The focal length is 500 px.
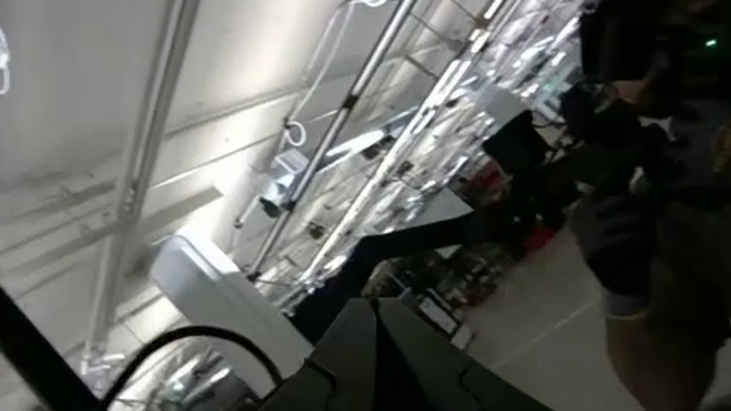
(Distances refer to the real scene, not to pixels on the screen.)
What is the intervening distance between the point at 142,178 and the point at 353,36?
2.097 meters

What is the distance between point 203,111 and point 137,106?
62.8cm

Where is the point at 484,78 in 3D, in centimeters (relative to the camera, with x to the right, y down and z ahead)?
(114.7, -122.8, 500.4)

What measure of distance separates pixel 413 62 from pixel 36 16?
363.5cm

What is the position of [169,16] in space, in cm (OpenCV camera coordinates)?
(-97.4, -94.1, 244.2)

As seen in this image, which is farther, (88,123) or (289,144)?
(289,144)

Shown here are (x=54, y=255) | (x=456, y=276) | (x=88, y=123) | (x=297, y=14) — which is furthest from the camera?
(x=456, y=276)

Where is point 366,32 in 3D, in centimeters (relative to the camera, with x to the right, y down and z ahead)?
(-0.2, -144.7, 426.4)

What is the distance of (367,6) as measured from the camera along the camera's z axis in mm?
3995

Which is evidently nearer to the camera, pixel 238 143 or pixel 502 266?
pixel 238 143

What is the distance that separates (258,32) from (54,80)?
1361mm

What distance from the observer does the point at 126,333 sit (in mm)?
4539

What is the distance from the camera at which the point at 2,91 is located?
2.036 meters

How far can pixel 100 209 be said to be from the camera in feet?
10.430

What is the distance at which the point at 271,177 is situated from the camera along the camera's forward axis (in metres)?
4.818

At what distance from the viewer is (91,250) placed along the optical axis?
3.399m

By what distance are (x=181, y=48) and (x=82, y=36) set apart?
0.474 metres

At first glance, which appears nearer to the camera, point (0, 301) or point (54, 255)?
point (0, 301)

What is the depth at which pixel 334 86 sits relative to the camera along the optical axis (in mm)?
4515

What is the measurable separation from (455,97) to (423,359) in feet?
16.965

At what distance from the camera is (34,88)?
2271 mm

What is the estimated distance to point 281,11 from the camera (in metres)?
3.320

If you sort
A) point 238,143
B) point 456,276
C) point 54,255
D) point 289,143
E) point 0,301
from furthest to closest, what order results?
point 456,276 > point 289,143 > point 238,143 > point 54,255 > point 0,301
